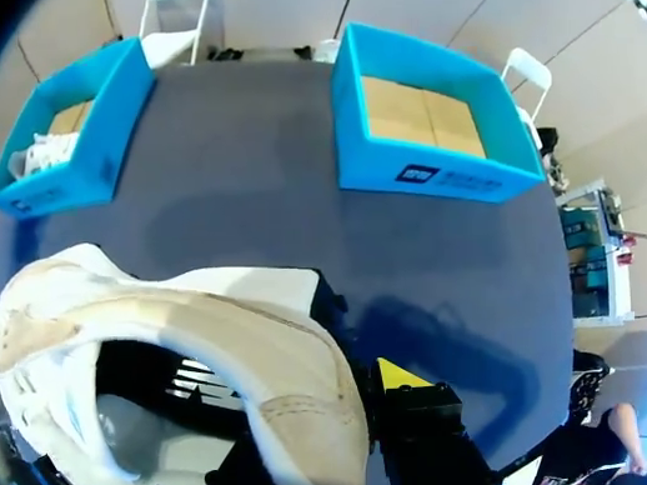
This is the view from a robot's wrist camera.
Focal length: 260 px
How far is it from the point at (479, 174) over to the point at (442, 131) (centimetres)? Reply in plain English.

In the real scene, the point at (479, 174) and the point at (442, 131) are separated by 19.3 cm, point to point.

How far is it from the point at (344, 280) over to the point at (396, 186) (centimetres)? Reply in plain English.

In the real scene, the point at (344, 280) and the point at (396, 186) are separated by 17.7 cm, point to point.

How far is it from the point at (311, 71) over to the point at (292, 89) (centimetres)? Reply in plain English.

In the real scene, the point at (311, 71) and the point at (292, 89) are separated by 7.4 cm, point to point.

